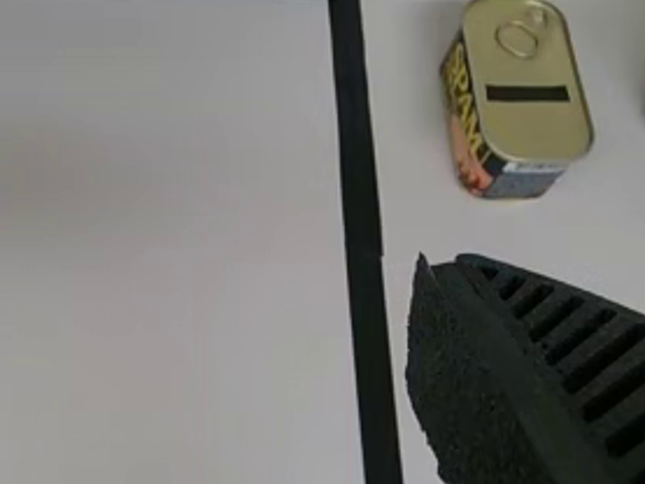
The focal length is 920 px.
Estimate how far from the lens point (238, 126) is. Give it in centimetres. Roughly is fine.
around 51 cm
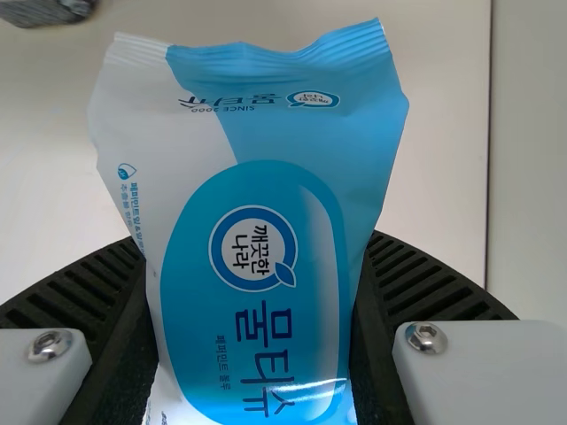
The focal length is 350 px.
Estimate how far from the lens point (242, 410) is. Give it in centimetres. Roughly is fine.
around 8 cm
